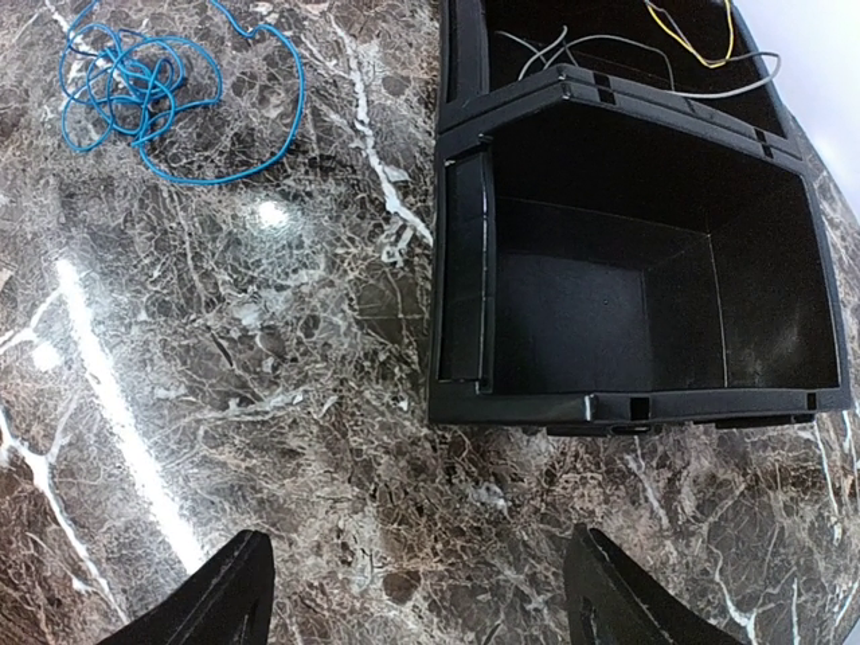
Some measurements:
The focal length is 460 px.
The depth at the black three-compartment bin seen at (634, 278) is 217 mm.
For a straight-on approach to the black three-compartment bin, shift the end effector 110 mm right and 14 mm up.
